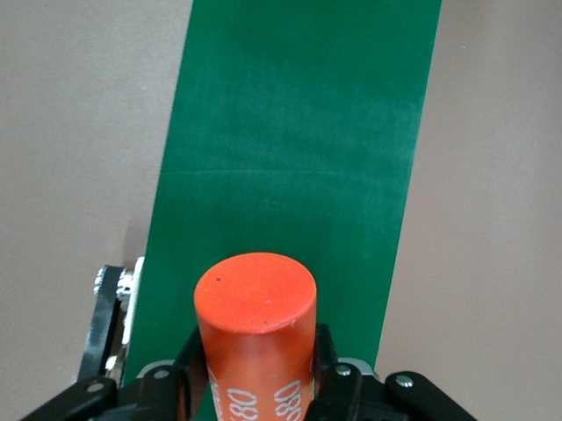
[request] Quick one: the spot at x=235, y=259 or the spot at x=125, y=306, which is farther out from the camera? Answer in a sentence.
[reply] Of the spot at x=125, y=306 and the spot at x=235, y=259, the one farther from the camera is the spot at x=125, y=306.
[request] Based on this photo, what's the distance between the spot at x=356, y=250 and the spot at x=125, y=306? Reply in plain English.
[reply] Straight-line distance, the spot at x=356, y=250 to the spot at x=125, y=306: 14.7 centimeters.
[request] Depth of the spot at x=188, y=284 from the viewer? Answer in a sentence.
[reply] The photo places the spot at x=188, y=284 at a depth of 18.8 centimeters.
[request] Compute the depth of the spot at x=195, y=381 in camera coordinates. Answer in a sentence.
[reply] In this image, the depth of the spot at x=195, y=381 is roughly 13.0 centimeters.
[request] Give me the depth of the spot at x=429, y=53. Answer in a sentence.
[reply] In this image, the depth of the spot at x=429, y=53 is roughly 21.3 centimeters.
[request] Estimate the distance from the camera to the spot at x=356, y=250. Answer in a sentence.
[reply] In this image, the depth of the spot at x=356, y=250 is roughly 21.0 centimeters.
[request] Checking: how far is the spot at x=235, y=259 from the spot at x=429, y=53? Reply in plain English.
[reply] Straight-line distance, the spot at x=235, y=259 to the spot at x=429, y=53: 18.0 centimeters.
